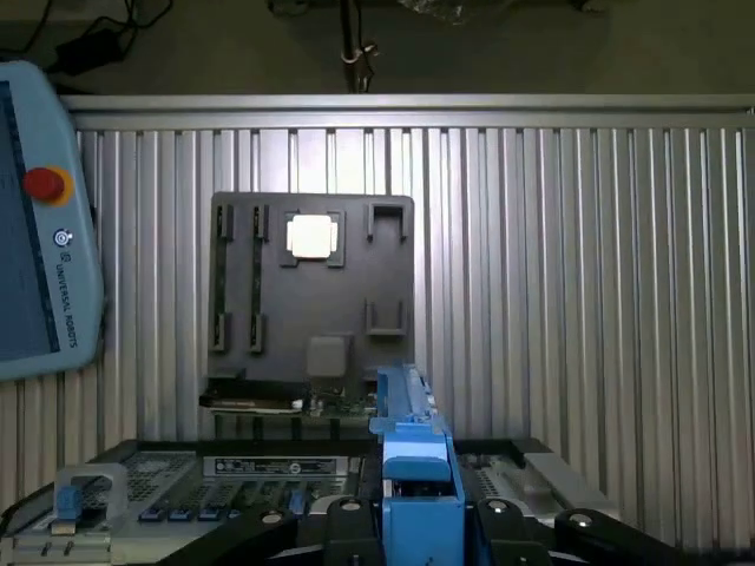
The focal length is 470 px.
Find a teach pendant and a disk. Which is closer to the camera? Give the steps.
Teach pendant: at (37, 224), depth ~ 43.5 cm
Disk: at (413, 454), depth ~ 10.9 cm
Compare the depths: 10.9 < 43.5
Closer: disk
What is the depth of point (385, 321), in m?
0.464
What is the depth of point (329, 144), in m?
0.480
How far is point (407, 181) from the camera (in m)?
0.479
